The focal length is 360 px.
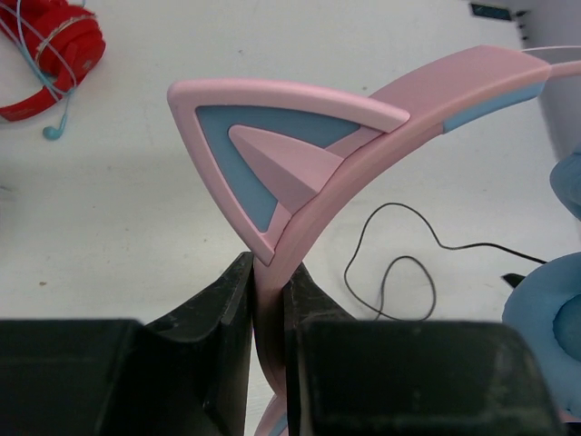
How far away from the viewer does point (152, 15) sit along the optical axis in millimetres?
510

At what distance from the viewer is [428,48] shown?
0.645m

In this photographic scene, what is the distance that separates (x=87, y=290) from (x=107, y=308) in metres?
0.031

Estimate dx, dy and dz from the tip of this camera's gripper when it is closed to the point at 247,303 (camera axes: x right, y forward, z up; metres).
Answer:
(-0.006, -0.038, -0.009)

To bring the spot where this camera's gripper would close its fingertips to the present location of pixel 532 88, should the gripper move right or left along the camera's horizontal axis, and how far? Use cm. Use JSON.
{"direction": "right", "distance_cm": 5.9}

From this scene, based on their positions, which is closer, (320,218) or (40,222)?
(320,218)

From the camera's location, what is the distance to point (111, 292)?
0.415m

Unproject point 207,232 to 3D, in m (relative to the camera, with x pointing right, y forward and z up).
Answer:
(-0.098, 0.461, -0.015)

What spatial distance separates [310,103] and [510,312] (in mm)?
165

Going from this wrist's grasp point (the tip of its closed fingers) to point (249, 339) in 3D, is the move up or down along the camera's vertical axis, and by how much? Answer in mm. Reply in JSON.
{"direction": "down", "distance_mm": 22}

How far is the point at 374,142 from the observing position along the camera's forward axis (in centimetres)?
8.3

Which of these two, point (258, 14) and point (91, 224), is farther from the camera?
point (258, 14)

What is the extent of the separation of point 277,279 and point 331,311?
22 mm

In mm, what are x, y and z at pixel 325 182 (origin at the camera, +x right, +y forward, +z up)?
(10, 87, 10)

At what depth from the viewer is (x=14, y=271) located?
39.3 cm

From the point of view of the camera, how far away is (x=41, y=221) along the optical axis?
1.351 feet

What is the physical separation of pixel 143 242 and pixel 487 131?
60.5 centimetres

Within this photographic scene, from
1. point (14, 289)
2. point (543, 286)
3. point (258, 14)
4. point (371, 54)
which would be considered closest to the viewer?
point (543, 286)

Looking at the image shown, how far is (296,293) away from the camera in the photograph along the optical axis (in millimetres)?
98

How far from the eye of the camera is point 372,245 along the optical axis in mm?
521

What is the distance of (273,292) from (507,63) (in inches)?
3.23

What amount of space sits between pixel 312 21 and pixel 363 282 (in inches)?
16.94

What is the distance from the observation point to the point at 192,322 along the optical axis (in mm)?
77

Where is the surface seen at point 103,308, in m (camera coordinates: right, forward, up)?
(-0.209, 0.409, -0.100)

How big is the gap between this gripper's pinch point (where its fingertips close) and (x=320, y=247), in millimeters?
354

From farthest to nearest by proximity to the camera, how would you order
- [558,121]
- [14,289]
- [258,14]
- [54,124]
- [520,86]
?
[558,121]
[258,14]
[54,124]
[14,289]
[520,86]
